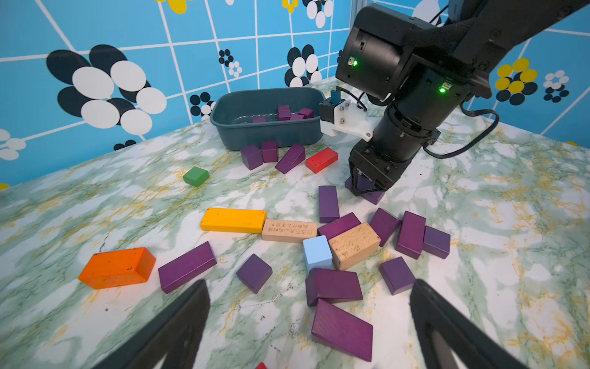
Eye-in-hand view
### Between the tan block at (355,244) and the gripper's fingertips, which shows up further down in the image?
the gripper's fingertips

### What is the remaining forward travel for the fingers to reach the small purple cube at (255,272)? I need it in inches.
4.2 inches

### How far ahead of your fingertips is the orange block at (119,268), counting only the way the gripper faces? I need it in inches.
4.0 inches

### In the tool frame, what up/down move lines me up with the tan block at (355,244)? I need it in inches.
down 3.9 inches

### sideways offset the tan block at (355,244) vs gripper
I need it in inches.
right 2.4 inches

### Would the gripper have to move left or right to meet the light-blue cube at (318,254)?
right

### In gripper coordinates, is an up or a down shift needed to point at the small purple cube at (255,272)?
down

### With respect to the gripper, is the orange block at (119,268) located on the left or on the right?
left

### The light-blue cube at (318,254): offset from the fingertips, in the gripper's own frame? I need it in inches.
right 0.6 inches / down 4.0 inches / forward 4.5 inches

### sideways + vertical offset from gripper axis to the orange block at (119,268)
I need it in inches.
left 8.3 inches / down 4.3 inches

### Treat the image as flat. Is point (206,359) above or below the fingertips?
below

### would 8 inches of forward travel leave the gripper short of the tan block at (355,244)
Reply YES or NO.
NO

